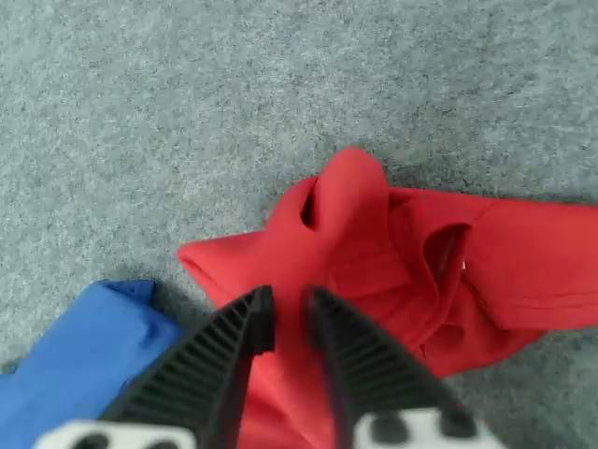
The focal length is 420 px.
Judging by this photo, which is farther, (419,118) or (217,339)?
(419,118)

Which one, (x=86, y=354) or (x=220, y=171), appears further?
(x=220, y=171)

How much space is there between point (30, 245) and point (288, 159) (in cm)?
19.7

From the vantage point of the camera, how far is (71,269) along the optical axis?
11.49 inches

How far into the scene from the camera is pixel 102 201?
0.970 feet

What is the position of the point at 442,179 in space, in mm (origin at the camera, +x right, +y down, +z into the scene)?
(84, -27, 245)

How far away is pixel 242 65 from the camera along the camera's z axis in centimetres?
29.1

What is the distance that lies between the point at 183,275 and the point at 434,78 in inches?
7.79

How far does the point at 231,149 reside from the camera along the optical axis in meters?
0.281

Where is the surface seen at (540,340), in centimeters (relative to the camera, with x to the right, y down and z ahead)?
(12.5, 6.0, 21.8)

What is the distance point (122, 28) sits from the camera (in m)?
0.321

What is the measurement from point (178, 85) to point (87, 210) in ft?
0.358

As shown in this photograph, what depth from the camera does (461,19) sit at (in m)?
0.261

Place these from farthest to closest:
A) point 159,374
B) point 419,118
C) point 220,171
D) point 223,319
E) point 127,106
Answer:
point 127,106 → point 220,171 → point 419,118 → point 223,319 → point 159,374

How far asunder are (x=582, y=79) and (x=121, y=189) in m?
0.294

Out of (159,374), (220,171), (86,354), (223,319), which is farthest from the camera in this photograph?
(220,171)

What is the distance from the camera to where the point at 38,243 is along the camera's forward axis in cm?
30.3

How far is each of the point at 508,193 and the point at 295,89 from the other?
0.145m

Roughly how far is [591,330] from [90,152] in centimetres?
33.0

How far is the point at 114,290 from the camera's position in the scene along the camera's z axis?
0.802 feet

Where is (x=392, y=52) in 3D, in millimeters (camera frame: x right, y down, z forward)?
(60, -108, 267)

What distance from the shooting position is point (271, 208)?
0.873 feet

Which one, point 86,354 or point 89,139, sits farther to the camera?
point 89,139
